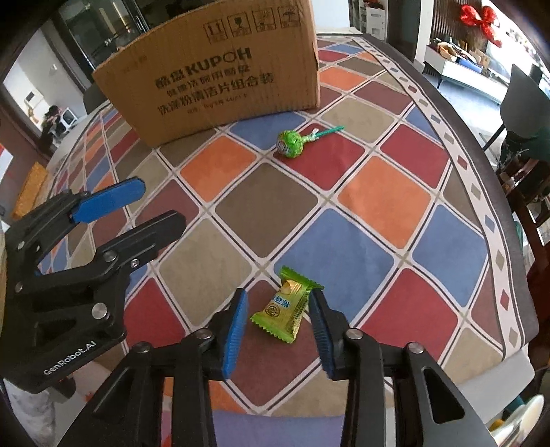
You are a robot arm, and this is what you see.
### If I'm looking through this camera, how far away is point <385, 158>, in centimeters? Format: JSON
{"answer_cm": 17.2}

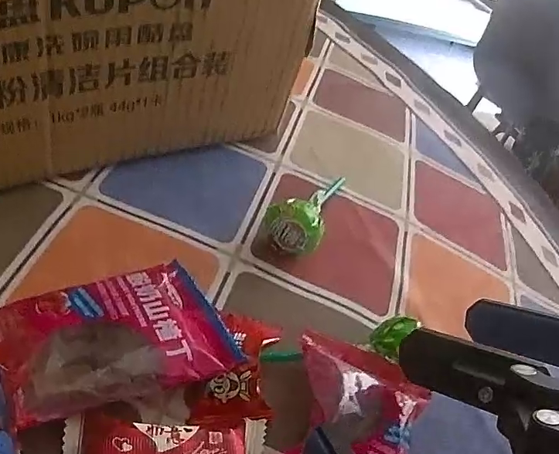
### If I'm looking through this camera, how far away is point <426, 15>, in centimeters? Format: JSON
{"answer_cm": 249.3}

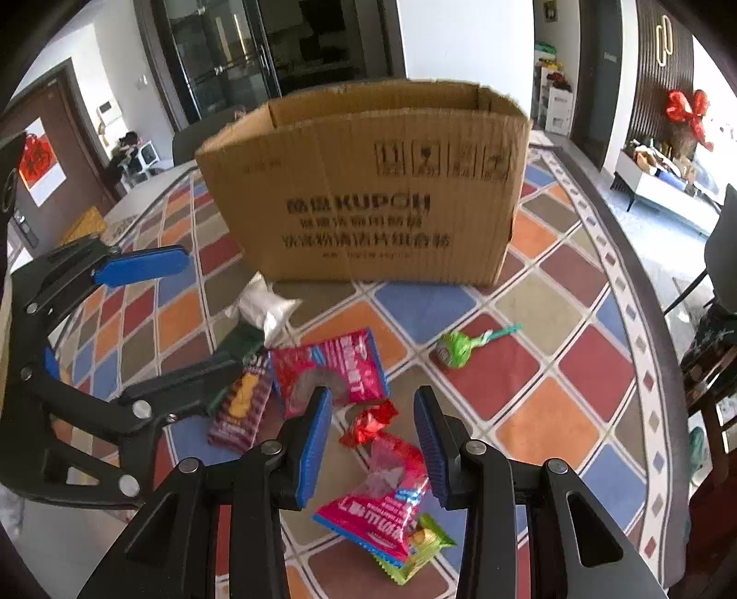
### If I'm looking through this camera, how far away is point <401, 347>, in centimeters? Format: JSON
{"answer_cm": 21.4}

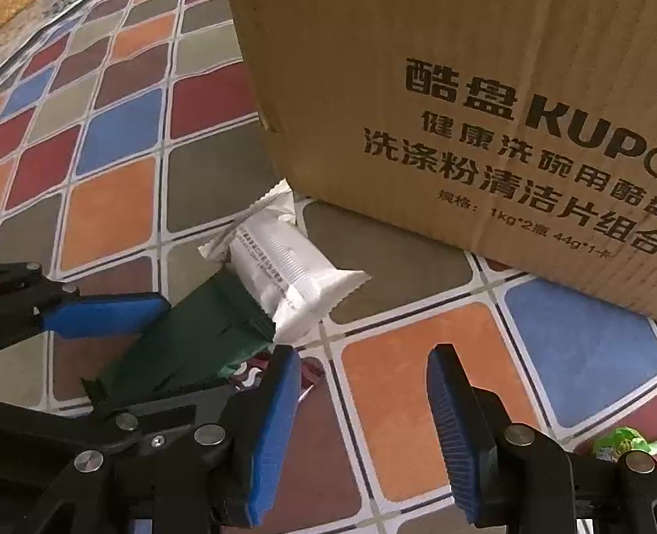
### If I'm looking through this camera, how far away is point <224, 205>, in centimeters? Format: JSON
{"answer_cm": 21.6}

